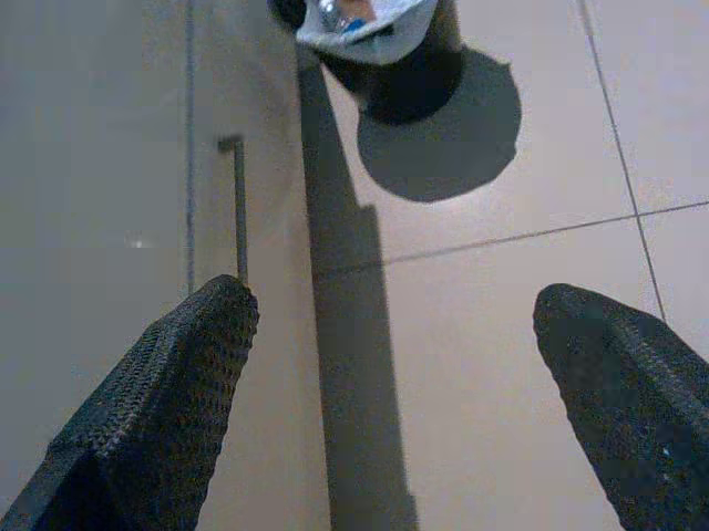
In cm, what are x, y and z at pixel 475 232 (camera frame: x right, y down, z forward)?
(18.8, -5.2, 72.2)

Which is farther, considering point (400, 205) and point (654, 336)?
point (400, 205)

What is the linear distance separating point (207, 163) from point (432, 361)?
44.2 centimetres

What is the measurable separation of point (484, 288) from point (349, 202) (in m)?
0.28

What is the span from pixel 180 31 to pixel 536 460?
70.2 cm

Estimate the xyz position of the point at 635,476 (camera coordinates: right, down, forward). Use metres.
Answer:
(0.042, 0.032, 0.068)

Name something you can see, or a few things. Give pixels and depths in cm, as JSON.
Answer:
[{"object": "bin", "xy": [379, 37], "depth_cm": 53.0}]

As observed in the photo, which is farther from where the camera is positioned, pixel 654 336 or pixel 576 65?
pixel 576 65

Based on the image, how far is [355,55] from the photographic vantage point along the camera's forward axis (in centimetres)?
56.3

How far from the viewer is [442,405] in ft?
2.26

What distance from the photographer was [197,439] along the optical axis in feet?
0.24

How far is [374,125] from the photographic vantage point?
2.687 feet

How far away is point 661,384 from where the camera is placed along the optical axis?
2.46 inches

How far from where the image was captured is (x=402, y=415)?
0.70 m

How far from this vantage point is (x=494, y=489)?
25.28 inches

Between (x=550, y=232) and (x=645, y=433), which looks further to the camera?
(x=550, y=232)

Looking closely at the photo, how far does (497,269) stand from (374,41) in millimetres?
375

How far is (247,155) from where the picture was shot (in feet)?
1.83
